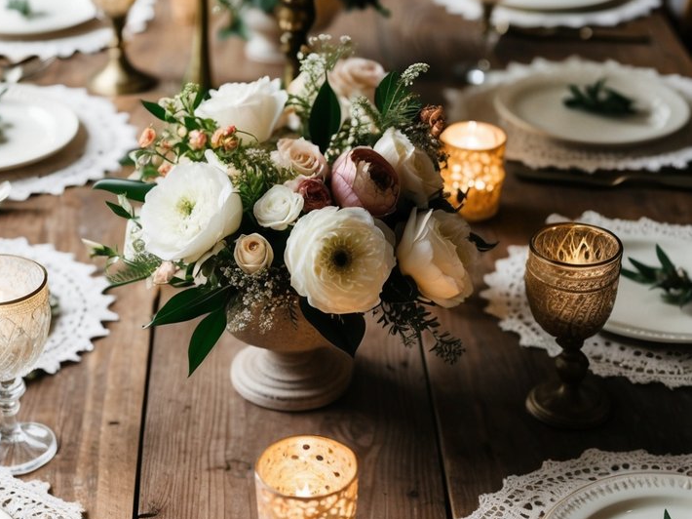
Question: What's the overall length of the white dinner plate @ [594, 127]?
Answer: My estimate is 22 centimetres.

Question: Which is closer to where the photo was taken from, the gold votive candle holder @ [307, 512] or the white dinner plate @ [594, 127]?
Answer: Closer: the gold votive candle holder

